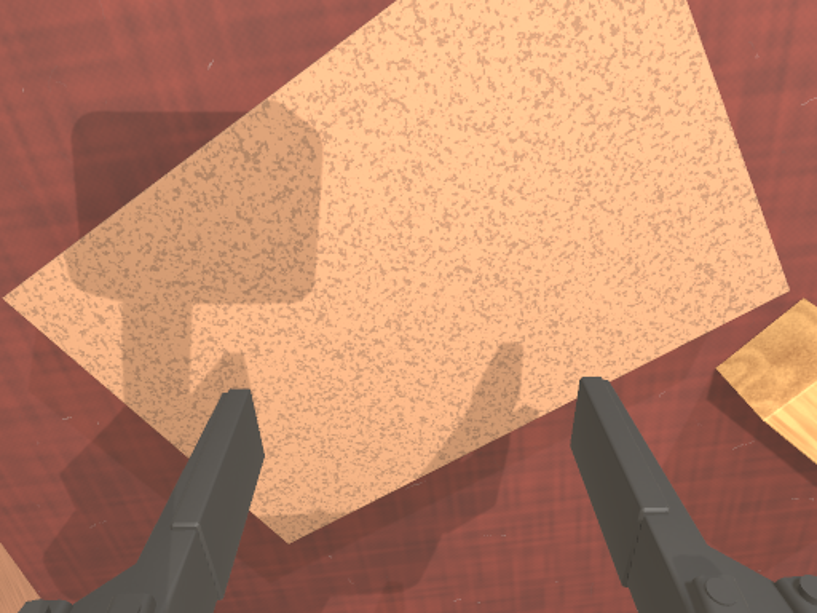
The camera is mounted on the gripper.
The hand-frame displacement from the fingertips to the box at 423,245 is 0.4 cm right, 2.7 cm up and 5.3 cm forward.
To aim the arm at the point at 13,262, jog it 14.8 cm left and 1.0 cm up.
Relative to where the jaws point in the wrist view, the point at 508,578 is 18.2 cm down.
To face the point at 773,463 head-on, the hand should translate 17.6 cm right and 10.2 cm down.
